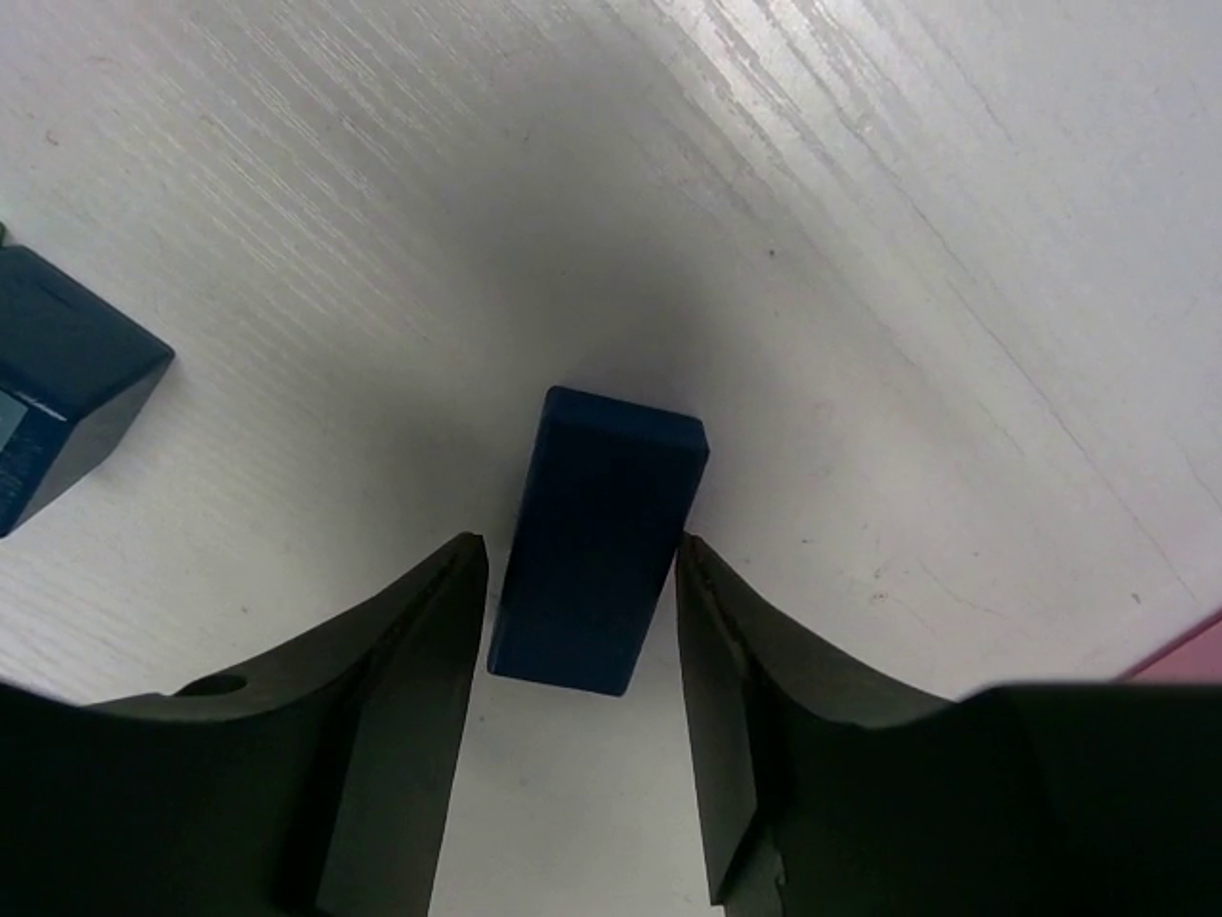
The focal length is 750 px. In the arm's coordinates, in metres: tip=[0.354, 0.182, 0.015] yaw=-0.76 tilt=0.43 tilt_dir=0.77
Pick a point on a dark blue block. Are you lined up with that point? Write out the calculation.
Dark blue block: pixel (617, 467)
Spot straight below the gripper: (579, 553)
Gap right in the picture ~ 0.008 m
Gap up in the picture ~ 0.022 m
Picture right, in the arm's axes = (cos(yaw), sin(yaw)) = (cos(-0.76), sin(-0.76)) = (0.725, -0.689)
Picture up, in the arm's axes = (-sin(yaw), cos(yaw)) = (0.689, 0.725)
Move = gap right * picture right + gap up * picture up = 0.008 * (0.725, -0.689) + 0.022 * (0.689, 0.725) = (0.021, 0.010) m
New position = tip + move = (0.354, 0.182) + (0.021, 0.010) = (0.375, 0.192) m
Distance to move = sqrt(0.021**2 + 0.010**2) = 0.023 m
Lined up (within 0.02 m)? 0.023 >= 0.02, so no
